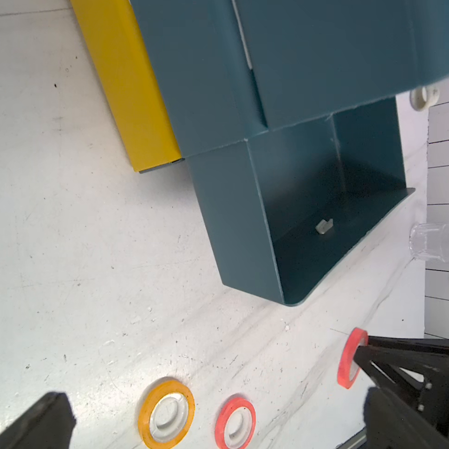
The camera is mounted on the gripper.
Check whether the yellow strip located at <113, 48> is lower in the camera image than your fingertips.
No

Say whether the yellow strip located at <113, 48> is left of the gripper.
Yes

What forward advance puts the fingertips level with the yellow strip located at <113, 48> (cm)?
17.2 cm

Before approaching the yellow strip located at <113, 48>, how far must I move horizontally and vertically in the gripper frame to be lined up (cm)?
6.0 cm to the left / 9.2 cm up

